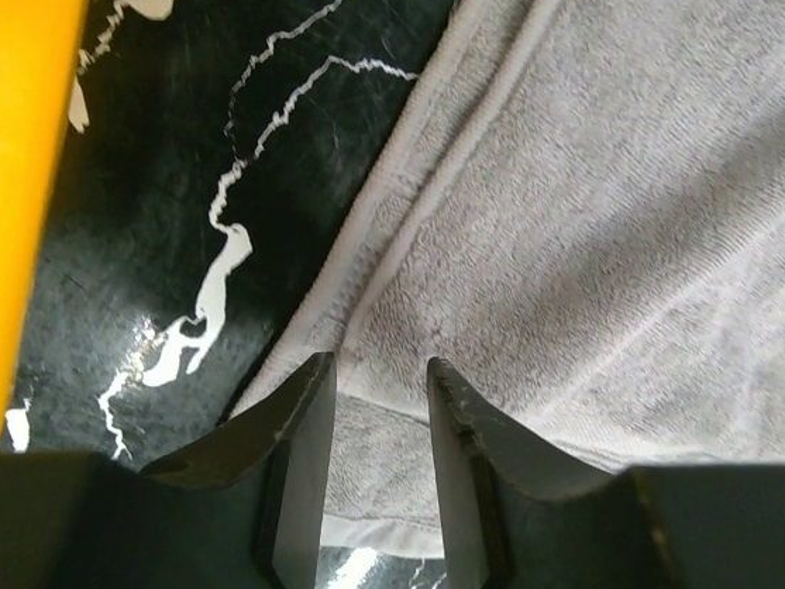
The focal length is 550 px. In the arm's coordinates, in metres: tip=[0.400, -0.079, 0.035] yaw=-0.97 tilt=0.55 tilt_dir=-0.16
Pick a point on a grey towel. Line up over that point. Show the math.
Grey towel: pixel (591, 220)
Going straight down, the gripper lands at: (358, 341)
Offset right in the image ≈ 0.073 m
Offset up in the image ≈ 0.031 m
Image right, in the arm's axes = (cos(yaw), sin(yaw)) = (cos(-0.97), sin(-0.97)) = (0.565, -0.825)
Image up, in the arm's axes = (-sin(yaw), cos(yaw)) = (0.825, 0.565)
Move = offset right × image right + offset up × image up = 0.073 × (0.565, -0.825) + 0.031 × (0.825, 0.565) = (0.067, -0.043) m
Target = tip + move = (0.400, -0.079) + (0.067, -0.043) = (0.467, -0.122) m
Distance to move = √(0.067² + (-0.043)²) = 0.080 m
Lined up to begin with (within 0.02 m)? 0.080 ≥ 0.02, so no
